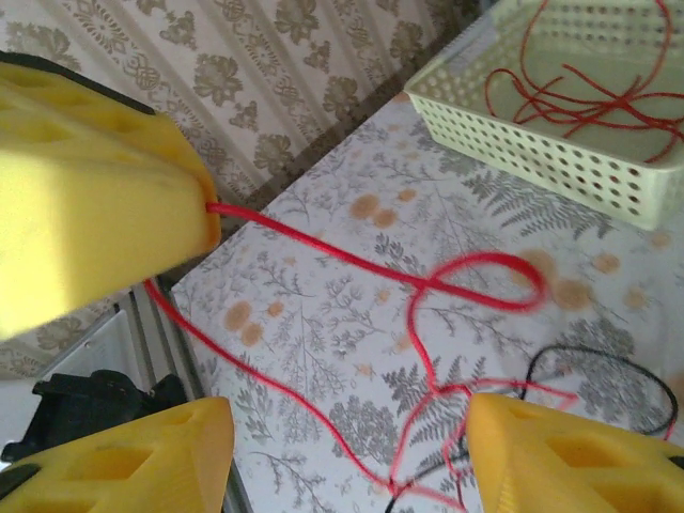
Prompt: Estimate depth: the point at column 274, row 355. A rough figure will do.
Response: 0.44 m.

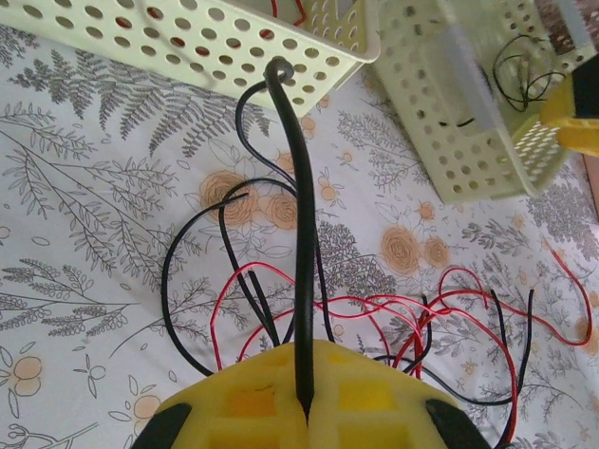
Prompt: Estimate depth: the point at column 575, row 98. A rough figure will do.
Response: 0.26 m.

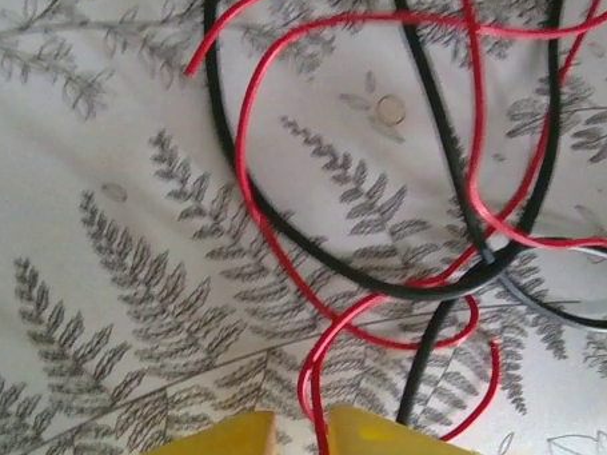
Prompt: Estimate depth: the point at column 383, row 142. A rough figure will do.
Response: 0.13 m.

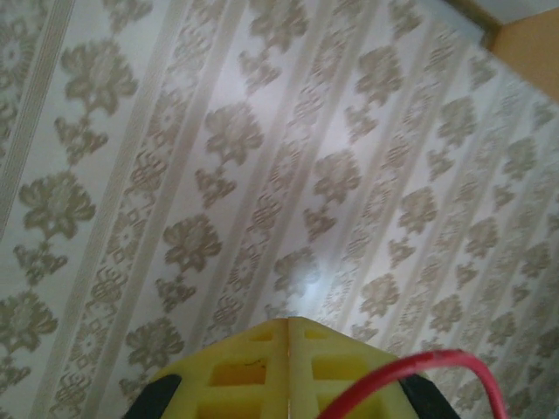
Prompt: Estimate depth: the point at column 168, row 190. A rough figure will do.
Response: 0.37 m.

